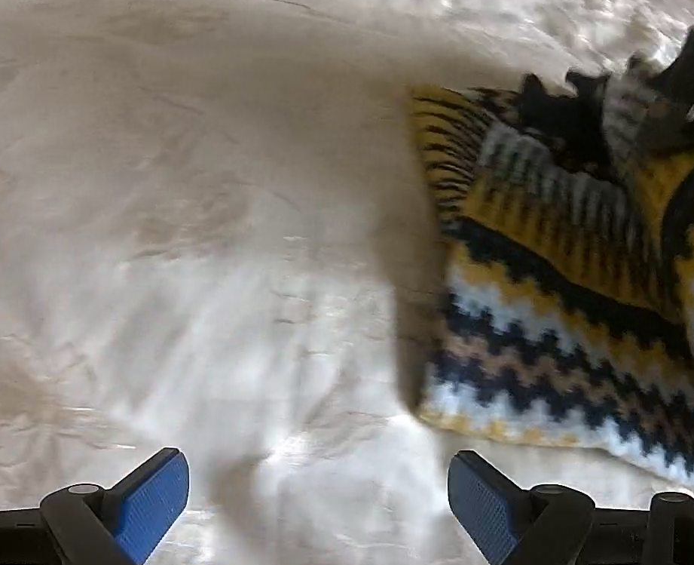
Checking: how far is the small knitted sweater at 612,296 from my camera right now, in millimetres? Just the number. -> 266
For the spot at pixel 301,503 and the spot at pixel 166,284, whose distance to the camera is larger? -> spot at pixel 166,284
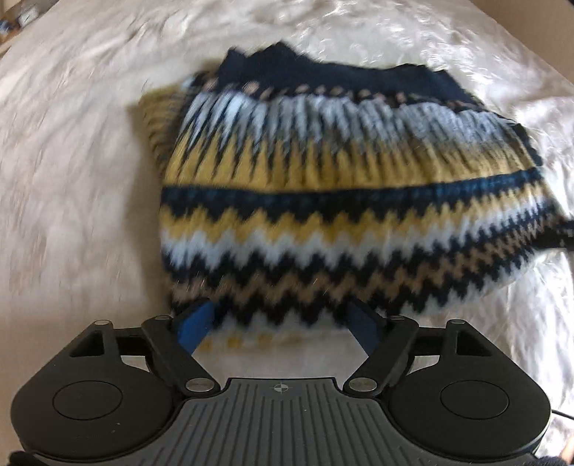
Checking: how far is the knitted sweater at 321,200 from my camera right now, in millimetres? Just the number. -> 164
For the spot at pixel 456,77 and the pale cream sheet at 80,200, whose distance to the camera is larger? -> spot at pixel 456,77
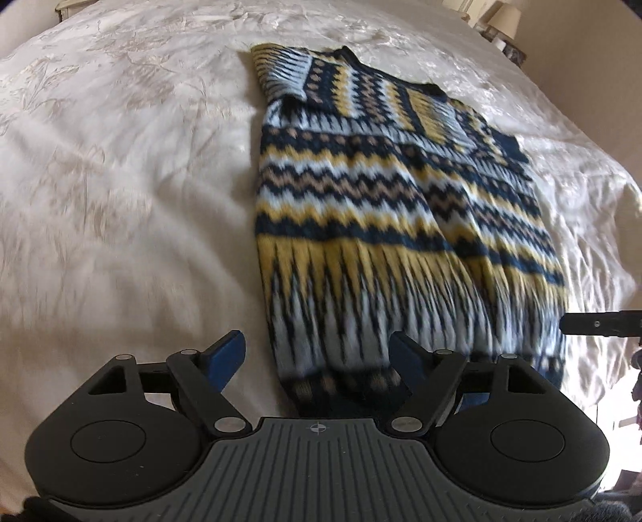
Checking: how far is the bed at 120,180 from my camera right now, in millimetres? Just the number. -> 181
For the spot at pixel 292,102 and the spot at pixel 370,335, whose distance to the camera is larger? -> spot at pixel 292,102
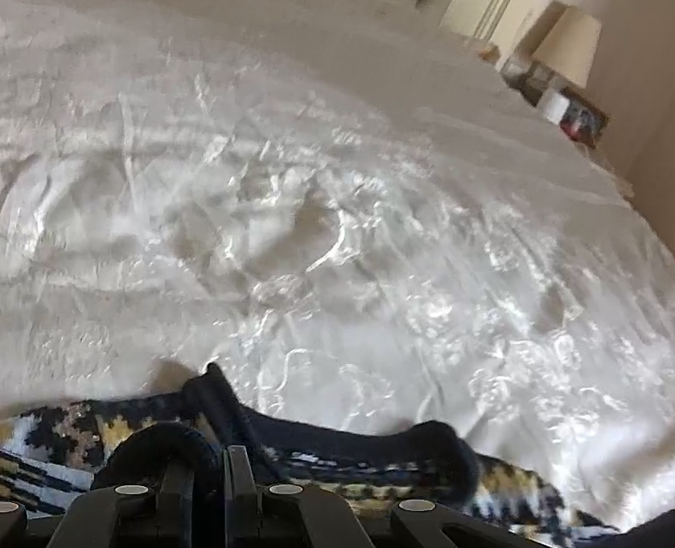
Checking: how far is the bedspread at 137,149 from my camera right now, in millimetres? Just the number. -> 488
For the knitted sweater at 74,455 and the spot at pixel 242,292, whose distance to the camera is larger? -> spot at pixel 242,292
